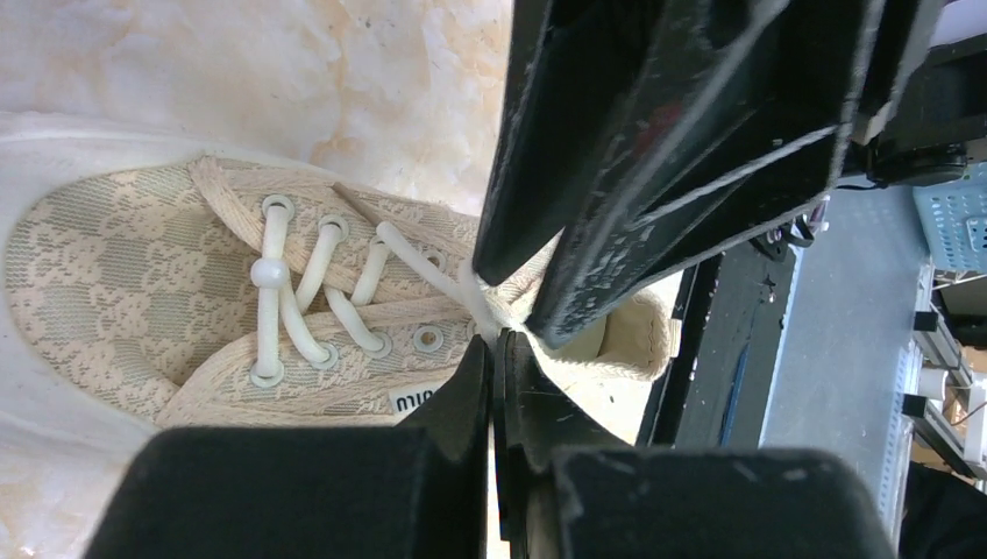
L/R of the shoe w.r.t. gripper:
Left
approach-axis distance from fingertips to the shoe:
0.010 metres
